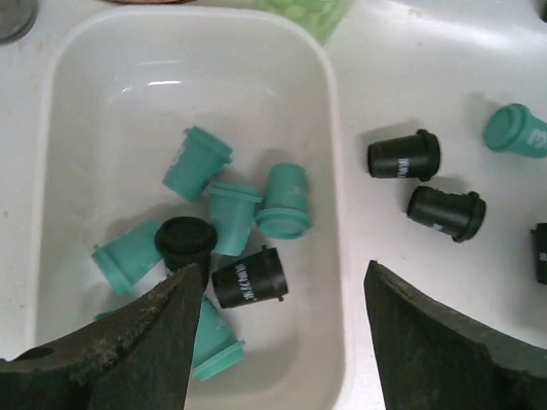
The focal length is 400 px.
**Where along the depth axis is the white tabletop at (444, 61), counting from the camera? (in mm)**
About 320 millimetres from the camera.

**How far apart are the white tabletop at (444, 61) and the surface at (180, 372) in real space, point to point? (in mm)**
~303 millimetres

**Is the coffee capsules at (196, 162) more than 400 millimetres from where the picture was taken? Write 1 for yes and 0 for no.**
0

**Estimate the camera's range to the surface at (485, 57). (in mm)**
I'd estimate 325 millimetres.

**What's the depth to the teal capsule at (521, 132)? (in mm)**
The depth is 282 millimetres.

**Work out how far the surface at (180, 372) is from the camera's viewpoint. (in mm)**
126 millimetres from the camera.

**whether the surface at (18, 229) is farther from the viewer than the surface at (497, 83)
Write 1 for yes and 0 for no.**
0

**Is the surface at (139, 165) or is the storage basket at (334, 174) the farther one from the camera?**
Probably the surface at (139, 165).

